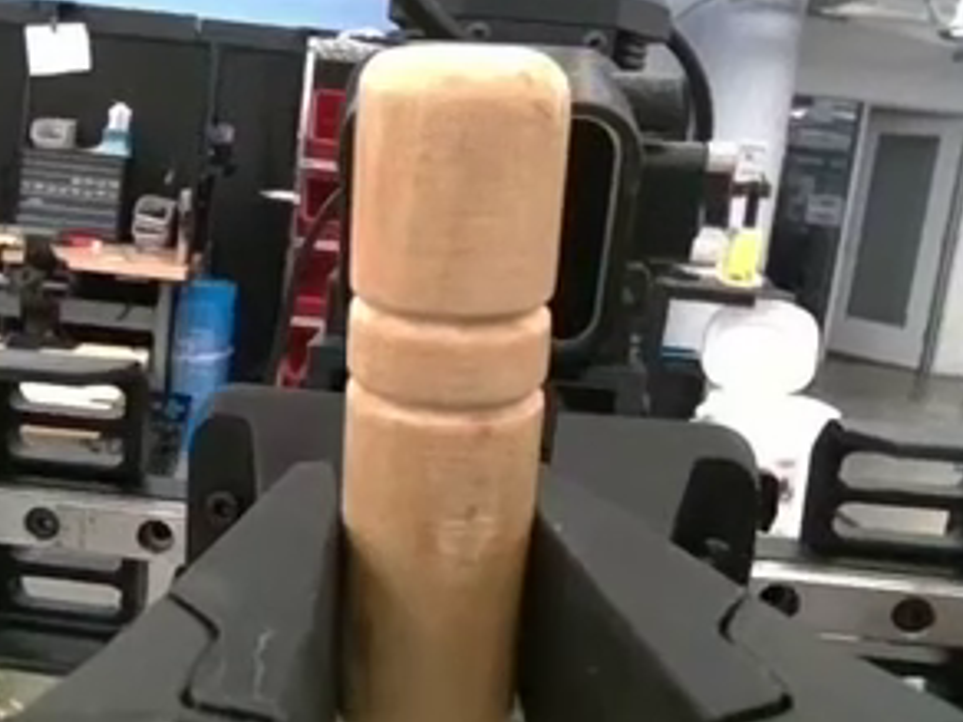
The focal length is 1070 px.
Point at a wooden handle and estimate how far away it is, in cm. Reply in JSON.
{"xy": [443, 476], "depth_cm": 8.6}
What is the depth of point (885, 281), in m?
5.28
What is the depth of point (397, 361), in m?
0.08
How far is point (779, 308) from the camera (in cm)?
394.8
